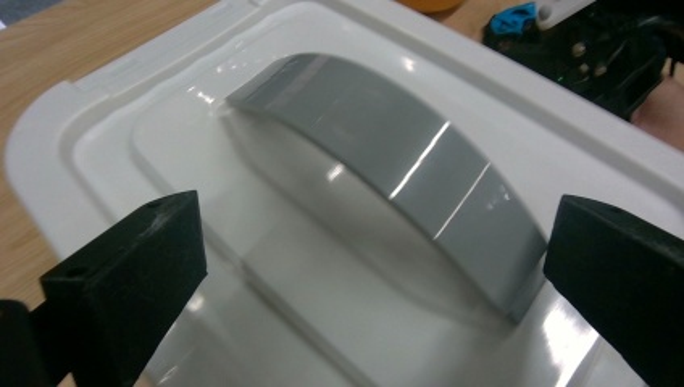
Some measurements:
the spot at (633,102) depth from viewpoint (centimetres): 20.2
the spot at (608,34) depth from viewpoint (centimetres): 18.7
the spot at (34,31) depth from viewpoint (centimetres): 36.1
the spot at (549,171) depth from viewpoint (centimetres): 14.8
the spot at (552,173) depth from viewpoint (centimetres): 14.7
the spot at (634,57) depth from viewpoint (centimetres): 18.9
